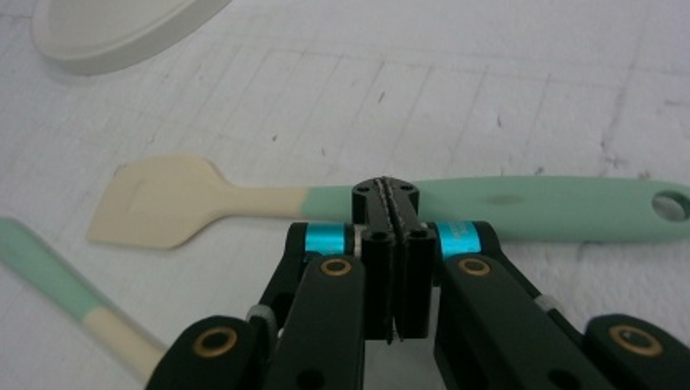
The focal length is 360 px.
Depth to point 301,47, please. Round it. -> That's 6 inches.
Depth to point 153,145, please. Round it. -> That's 7 inches.
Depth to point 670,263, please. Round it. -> That's 3 inches.
